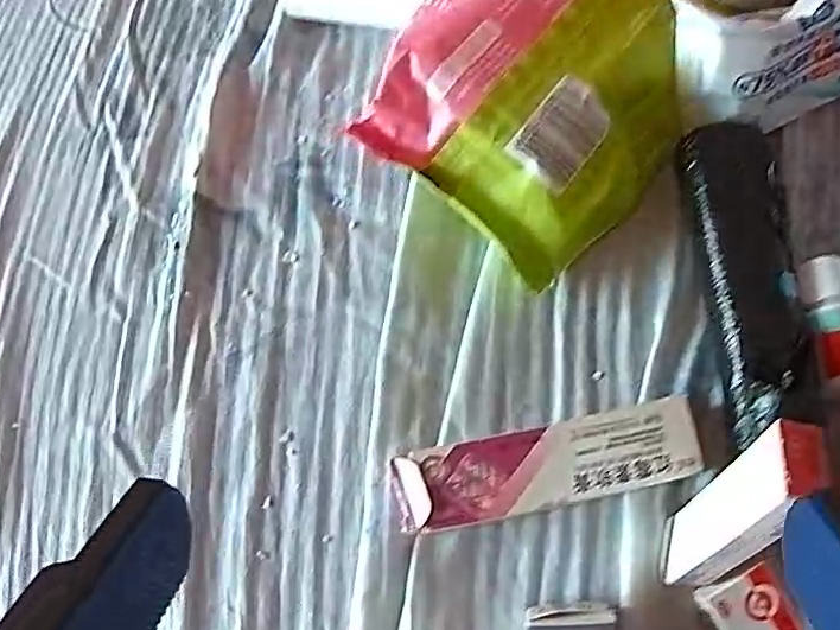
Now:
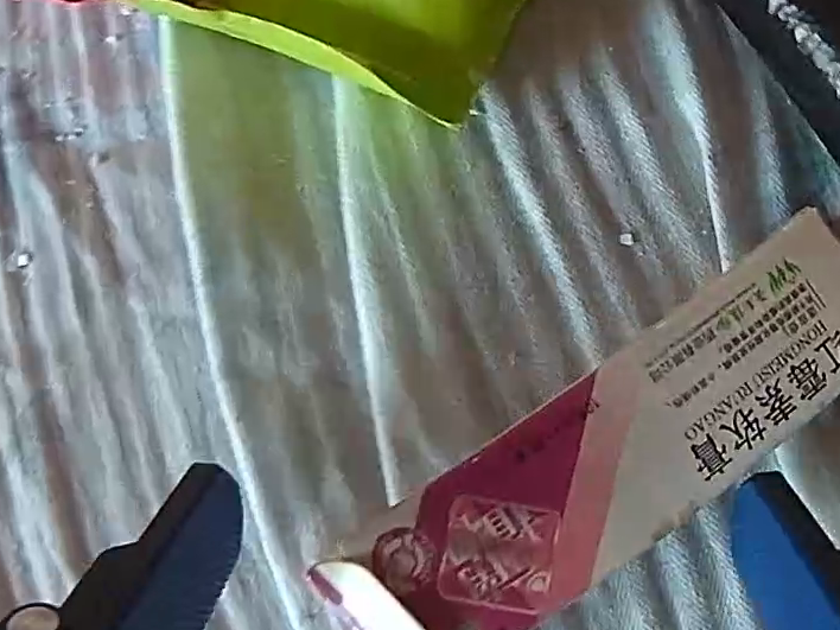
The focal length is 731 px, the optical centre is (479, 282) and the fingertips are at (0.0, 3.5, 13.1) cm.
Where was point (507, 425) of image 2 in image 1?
[502, 432]
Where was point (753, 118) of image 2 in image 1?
[691, 338]
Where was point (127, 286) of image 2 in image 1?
[348, 298]
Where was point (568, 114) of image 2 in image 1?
[597, 303]
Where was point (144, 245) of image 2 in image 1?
[364, 281]
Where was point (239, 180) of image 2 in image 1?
[426, 272]
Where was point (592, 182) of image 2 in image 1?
[593, 341]
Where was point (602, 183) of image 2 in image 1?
[597, 343]
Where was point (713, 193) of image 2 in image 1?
[649, 368]
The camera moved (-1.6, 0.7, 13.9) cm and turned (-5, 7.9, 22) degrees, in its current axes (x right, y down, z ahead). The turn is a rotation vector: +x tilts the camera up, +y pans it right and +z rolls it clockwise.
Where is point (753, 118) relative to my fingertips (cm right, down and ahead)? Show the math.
Match in image 1: (691, 338)
Lens distortion: large, but it has little effect on this depth
Without the rotation = (691, 338) rotated by (5, -7.9, -22) degrees = (581, 213)
Disparity in x = 581 − 753 = -172 px
Pixels from centre = 581 − 479 = 102 px
Depth = (focal length × move right − pixels from centre × move ahead) / disparity = (731 × (-1.6) − 102 × 13.9) / (-172) = (-1169.6 − 1417.8) / (-172) = -2587.4 / (-172) = 15.0 cm
Right of the camera ≈ 6.1 cm
Down from the camera ≈ -3.7 cm
Offset = (right, down, depth) − fingertips = (6.1, -3.7, 15.0) − (0.0, 3.5, 13.1) = (6.1, -7.2, 1.9) cm
If I closed now, would that point be between the fingertips? no
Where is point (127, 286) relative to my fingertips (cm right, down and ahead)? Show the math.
Match in image 1: (348, 298)
Lens distortion: too large to triangulate
Depth ≈ 13.9 cm
Right of the camera ≈ -7.3 cm
Down from the camera ≈ 0.1 cm
Offset = (right, down, depth) − fingertips = (-7.3, 0.1, 13.9) − (0.0, 3.5, 13.1) = (-7.3, -3.4, 0.8) cm
If I closed now, would that point be between the fingertips? no
